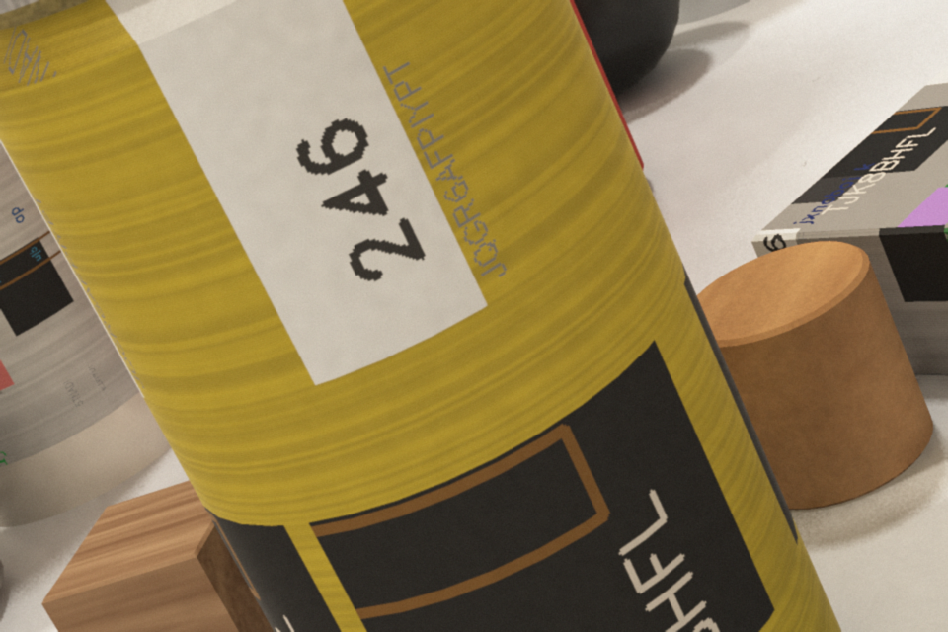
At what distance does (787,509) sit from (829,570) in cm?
3.8

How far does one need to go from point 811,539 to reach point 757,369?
0.026 metres

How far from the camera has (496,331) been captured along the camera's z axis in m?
0.190

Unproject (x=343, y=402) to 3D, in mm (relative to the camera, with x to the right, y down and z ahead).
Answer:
(-13, 9, 190)

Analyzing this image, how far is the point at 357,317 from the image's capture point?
18.7 cm

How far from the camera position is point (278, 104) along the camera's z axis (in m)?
0.179

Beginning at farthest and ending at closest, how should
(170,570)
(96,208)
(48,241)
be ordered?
(48,241), (170,570), (96,208)

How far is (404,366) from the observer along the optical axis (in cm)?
18.9

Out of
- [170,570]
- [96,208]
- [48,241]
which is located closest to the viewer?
[96,208]

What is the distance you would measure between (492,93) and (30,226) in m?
0.234

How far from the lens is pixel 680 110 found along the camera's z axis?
0.485m

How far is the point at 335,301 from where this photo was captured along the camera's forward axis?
0.610 ft

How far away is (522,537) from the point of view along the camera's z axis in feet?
0.644

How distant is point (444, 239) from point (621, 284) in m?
0.023

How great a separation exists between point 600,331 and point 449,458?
0.068 feet

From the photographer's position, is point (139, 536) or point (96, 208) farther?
point (139, 536)

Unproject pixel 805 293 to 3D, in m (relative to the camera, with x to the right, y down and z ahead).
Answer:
(0.048, -0.003, 0.273)

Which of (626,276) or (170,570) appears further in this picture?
(170,570)

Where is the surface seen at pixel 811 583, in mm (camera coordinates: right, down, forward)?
(41, 32, 226)

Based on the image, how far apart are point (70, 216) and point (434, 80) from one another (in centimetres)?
4.1

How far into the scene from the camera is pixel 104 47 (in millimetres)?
179

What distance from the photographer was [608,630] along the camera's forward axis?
20.2 cm
